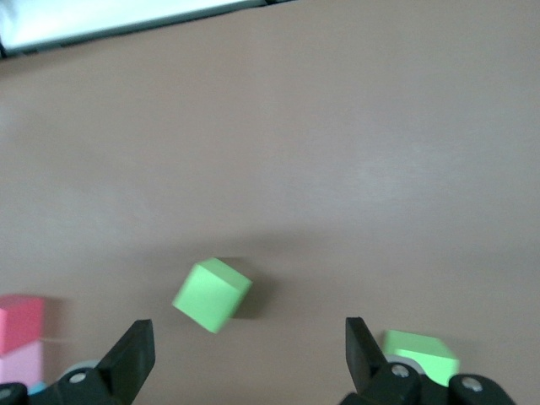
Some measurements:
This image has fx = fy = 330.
the point at [514, 239] observed depth (mm) = 390
sensor-to-point at [492, 259] distance (mm) = 393
the point at [212, 160] observed depth (mm) = 443
